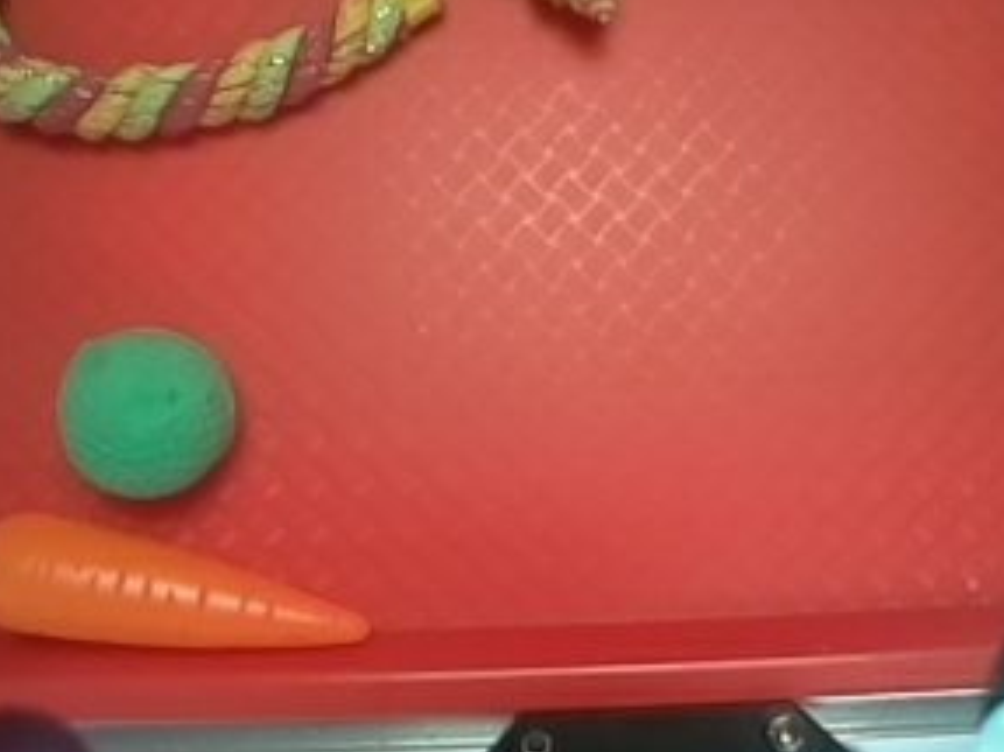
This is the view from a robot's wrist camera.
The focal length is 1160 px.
Prompt: What's the actual width across the ball at pixel (145, 414), in cm? Roughly is fine.
Response: 4 cm.

Prompt: please estimate depth for the carrot at pixel (141, 582)
A: 53 cm
B: 13 cm
C: 26 cm
Response: C

